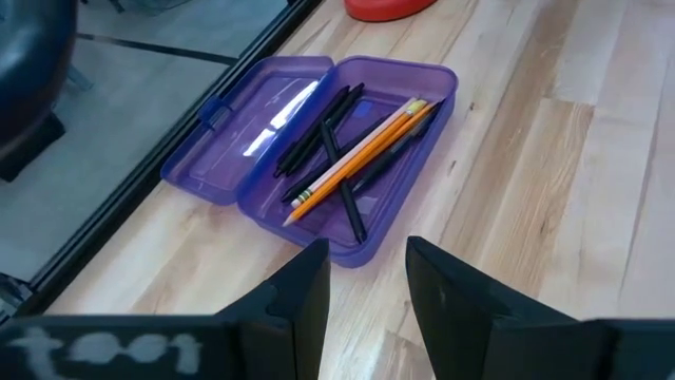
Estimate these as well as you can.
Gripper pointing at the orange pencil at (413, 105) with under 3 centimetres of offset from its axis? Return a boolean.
False

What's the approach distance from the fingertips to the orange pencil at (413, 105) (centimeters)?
About 26.5 centimetres.

